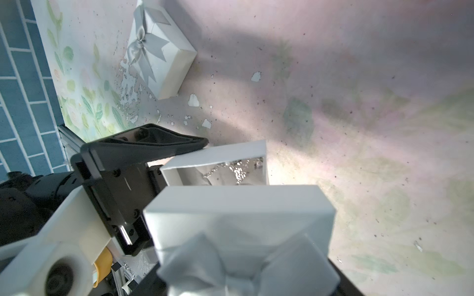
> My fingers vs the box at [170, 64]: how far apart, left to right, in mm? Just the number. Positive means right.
-82
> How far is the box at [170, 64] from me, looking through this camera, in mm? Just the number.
193
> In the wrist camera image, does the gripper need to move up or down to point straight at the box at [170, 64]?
up
